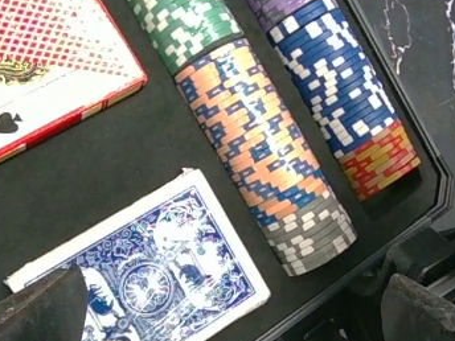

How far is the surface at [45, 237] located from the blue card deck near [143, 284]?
I'd say 0.044 m.
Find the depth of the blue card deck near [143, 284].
Somewhere near 0.232 m.
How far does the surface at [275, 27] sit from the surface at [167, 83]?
Approximately 0.058 m.
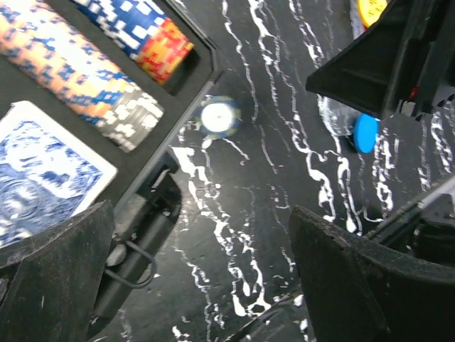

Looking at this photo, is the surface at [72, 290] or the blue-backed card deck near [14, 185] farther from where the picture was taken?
Farther: the blue-backed card deck near [14, 185]
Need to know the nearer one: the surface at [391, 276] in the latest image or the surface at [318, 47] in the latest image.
The surface at [391, 276] in the latest image, it seems.
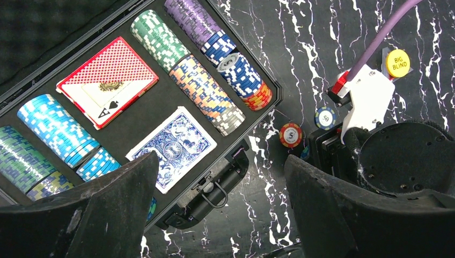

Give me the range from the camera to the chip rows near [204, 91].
I'd estimate 0.279 m.
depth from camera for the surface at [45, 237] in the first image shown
Somewhere near 0.229 m.
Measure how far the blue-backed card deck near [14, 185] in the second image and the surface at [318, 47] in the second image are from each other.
Somewhere around 0.335 m.
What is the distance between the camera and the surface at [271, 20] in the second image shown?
0.326 m from the camera.
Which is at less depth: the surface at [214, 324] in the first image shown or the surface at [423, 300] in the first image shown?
I'd say the surface at [423, 300] in the first image shown.
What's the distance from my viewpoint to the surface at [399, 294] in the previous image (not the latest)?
Estimated at 0.067 m.
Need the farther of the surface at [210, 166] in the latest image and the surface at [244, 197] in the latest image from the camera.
That's the surface at [244, 197] in the latest image.
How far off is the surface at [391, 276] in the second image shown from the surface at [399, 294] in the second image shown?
Close to 0.004 m.
